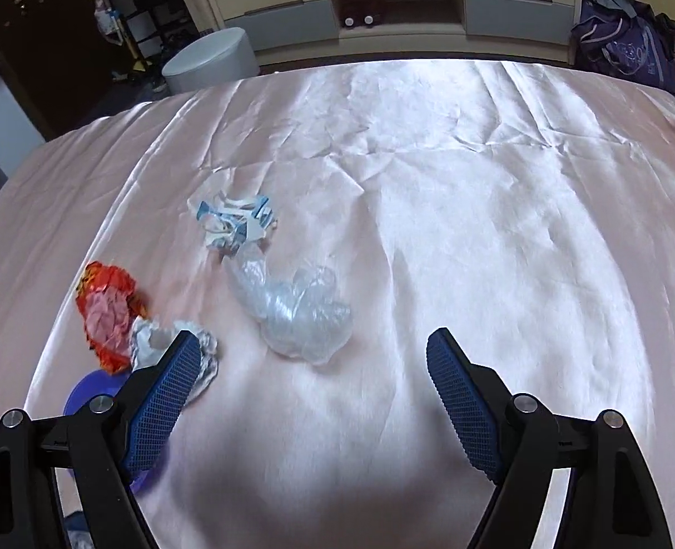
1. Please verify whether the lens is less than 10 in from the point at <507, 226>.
Yes.
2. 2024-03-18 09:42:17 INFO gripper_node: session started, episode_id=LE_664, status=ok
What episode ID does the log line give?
LE_664
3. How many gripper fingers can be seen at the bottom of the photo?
There are two gripper fingers.
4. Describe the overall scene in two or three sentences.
A gripper with dark, textured pads reaches over a surface covered by a shiny, wrinkled pale pink cloth. Several crumpled pieces of litter lie on the left and middle of the cloth. Beyond it are a pale stool, some low cabinets and a dark bag.
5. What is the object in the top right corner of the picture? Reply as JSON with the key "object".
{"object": "dark purple bag"}
